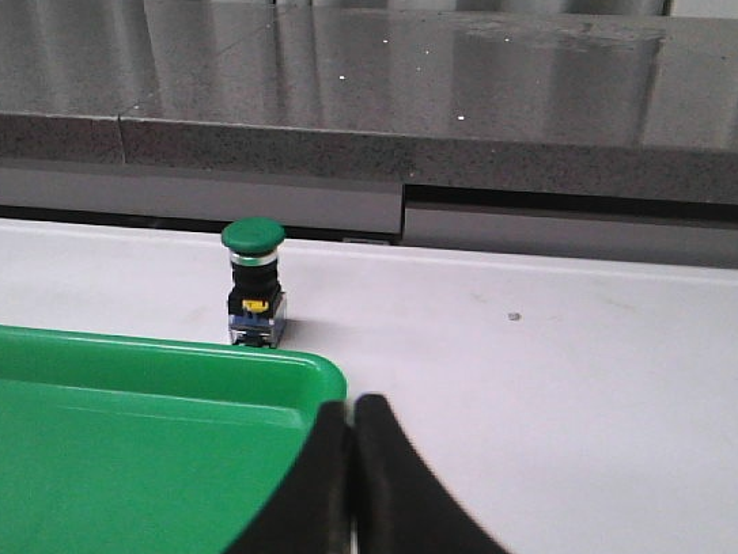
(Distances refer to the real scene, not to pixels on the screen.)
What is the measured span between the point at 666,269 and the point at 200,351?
36.4cm

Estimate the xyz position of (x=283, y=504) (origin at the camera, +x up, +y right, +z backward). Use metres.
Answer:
(-0.027, -0.010, -0.080)

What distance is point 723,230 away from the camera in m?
0.52

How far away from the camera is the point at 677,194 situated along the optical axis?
1.629ft

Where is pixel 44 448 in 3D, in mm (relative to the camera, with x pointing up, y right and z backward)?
(-88, -167, -343)

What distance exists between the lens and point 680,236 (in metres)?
0.53

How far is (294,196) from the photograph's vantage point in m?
0.55

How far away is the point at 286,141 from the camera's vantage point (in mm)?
509

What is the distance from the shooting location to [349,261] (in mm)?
529

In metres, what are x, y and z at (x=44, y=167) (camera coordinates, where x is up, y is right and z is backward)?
(0.091, -0.269, -0.549)

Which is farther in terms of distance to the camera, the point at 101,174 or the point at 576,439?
the point at 101,174

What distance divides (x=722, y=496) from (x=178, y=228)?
0.44 meters

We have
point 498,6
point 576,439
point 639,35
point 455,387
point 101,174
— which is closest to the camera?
point 576,439

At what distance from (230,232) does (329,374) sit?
0.10 meters

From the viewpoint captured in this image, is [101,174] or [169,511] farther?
[101,174]

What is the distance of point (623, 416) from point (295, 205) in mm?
296

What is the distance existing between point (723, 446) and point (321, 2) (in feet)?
2.96

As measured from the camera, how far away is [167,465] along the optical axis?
1.105 feet

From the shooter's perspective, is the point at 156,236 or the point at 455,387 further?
the point at 156,236

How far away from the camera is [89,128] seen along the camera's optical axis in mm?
519

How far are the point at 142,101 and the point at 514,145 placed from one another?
309mm

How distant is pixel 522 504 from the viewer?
326mm

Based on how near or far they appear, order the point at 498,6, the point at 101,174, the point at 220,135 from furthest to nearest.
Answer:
the point at 498,6 > the point at 101,174 > the point at 220,135
